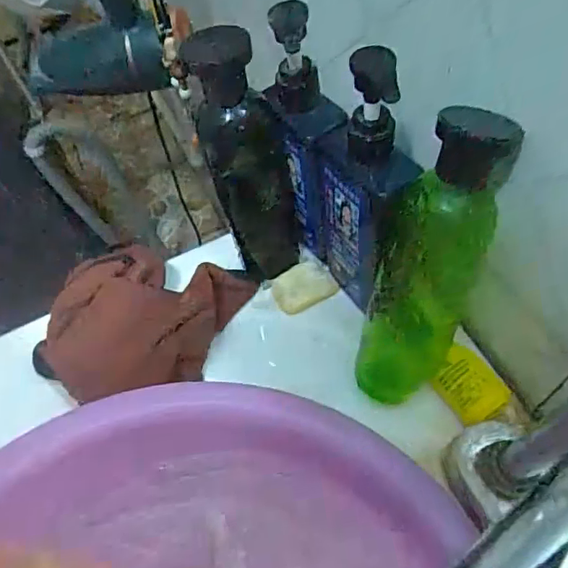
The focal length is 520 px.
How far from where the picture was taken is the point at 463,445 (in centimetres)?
30.5

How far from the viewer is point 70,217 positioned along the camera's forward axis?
2.974 feet

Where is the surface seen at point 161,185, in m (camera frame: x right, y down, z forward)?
(-0.218, -0.176, 0.928)

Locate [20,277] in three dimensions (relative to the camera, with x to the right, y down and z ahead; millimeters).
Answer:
(-457, -11, 904)

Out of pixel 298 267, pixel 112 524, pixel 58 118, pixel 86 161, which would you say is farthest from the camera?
pixel 86 161

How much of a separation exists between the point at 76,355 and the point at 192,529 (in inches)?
5.67

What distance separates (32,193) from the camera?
851mm

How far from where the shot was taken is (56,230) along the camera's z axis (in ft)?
2.953

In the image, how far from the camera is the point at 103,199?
0.924 meters

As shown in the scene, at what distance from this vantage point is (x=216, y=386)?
1.089 ft

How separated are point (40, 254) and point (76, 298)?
1.950 ft

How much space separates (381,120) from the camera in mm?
282

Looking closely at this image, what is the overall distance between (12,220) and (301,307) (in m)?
0.663

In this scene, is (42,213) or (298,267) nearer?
(298,267)

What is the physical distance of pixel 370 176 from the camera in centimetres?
31.9

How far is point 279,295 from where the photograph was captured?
0.406 m

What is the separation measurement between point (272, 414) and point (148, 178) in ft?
2.229

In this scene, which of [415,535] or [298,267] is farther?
[298,267]

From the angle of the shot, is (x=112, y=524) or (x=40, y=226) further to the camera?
(x=40, y=226)

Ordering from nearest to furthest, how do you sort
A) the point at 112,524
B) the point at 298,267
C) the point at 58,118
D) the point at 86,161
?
the point at 112,524, the point at 298,267, the point at 58,118, the point at 86,161

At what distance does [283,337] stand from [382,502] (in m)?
0.133

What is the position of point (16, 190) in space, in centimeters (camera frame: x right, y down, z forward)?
(-42.9, -15.0, 83.6)

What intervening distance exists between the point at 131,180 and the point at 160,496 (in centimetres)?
69.1
